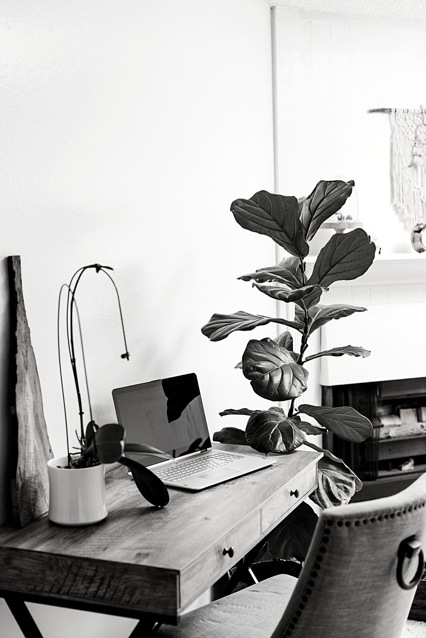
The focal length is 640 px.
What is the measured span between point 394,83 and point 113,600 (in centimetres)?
294

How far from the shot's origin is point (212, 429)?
2461 millimetres

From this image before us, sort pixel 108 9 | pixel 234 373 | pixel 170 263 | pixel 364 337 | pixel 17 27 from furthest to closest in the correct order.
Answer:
pixel 364 337, pixel 234 373, pixel 170 263, pixel 108 9, pixel 17 27

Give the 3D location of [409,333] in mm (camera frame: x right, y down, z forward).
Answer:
(1005, 76, 3258)

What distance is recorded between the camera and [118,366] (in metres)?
1.91

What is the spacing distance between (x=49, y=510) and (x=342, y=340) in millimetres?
2037

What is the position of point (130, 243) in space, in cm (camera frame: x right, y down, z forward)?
(-25, -23, 196)

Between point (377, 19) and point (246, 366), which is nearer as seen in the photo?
point (246, 366)

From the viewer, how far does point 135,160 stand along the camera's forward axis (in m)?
1.97

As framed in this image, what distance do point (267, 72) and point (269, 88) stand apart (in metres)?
0.07

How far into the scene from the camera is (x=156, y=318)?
6.90 feet

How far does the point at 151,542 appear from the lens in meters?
1.23

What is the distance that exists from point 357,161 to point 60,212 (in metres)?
1.99

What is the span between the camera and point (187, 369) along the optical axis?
2305 millimetres

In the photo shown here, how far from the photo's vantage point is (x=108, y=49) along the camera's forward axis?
1842 mm

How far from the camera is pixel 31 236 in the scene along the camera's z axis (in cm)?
154

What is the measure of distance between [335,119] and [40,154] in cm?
197

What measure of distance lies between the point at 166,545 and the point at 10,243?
766 millimetres

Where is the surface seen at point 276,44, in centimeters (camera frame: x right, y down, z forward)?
(29, -125, 290)

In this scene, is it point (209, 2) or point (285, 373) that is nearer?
point (285, 373)

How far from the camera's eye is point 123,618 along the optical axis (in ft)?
6.48

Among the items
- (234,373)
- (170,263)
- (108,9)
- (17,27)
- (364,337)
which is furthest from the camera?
(364,337)

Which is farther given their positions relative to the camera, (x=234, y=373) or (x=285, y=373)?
(x=234, y=373)
